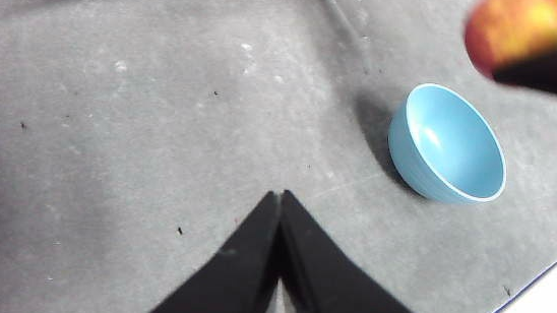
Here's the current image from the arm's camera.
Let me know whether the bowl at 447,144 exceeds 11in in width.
No.
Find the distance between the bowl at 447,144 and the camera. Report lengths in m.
About 0.489m.
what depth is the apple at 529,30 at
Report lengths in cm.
About 20.6cm.
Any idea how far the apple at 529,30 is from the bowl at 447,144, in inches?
About 11.9in.
